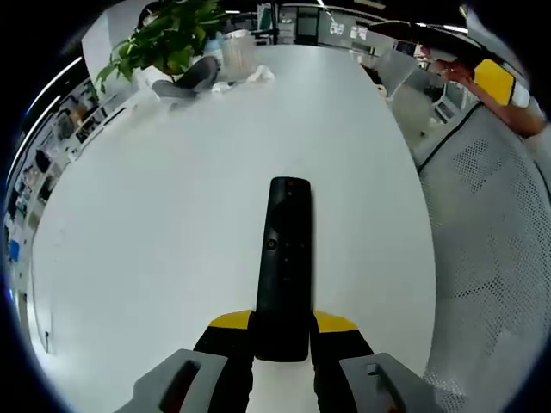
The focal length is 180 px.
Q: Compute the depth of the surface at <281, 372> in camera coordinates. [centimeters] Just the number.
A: 10.1
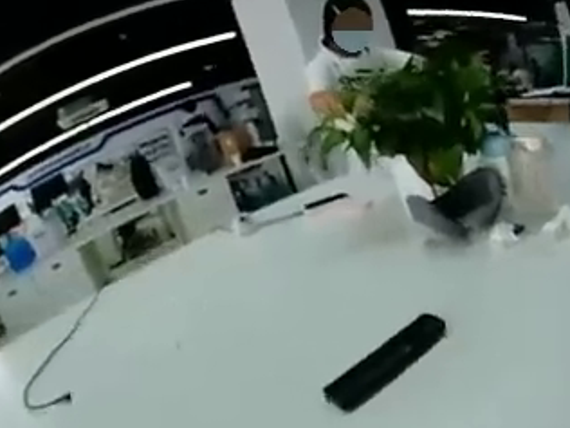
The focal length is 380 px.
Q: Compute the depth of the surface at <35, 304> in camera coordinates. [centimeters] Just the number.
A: 219.4
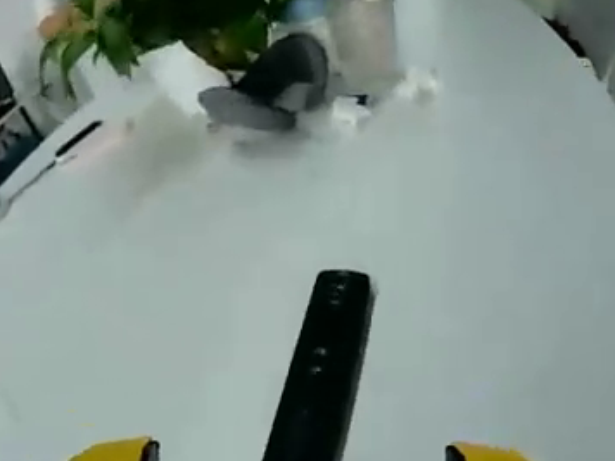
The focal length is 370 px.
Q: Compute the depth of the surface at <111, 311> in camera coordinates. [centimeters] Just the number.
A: 27.9
